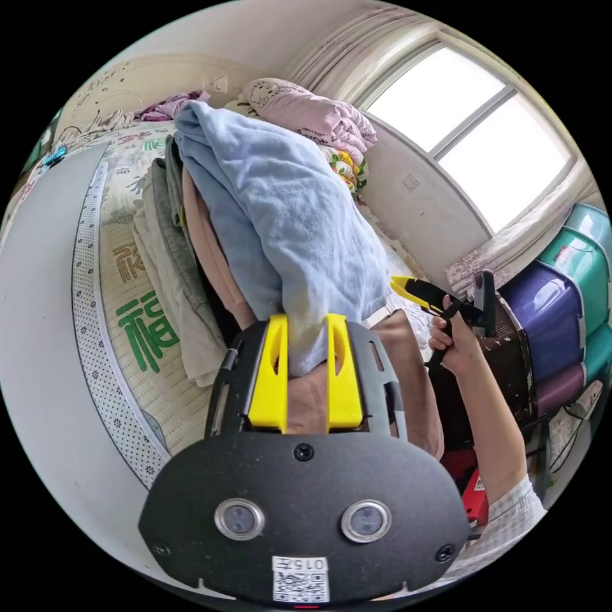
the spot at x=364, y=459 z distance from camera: 4.2 cm
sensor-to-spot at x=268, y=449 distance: 4.6 cm
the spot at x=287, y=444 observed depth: 4.8 cm
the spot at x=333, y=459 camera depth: 4.3 cm
